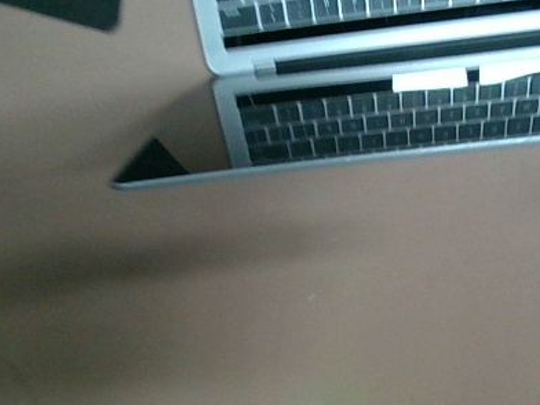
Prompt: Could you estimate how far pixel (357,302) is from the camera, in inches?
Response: Around 18.6 in.

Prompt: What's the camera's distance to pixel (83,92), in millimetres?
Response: Approximately 427 mm.

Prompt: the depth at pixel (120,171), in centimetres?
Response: 44.8 cm, roughly.

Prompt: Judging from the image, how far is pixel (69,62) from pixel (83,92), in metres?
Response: About 0.023 m apart.

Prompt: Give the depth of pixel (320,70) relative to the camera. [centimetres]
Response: The depth is 39.6 cm.

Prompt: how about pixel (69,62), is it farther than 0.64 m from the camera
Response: nope

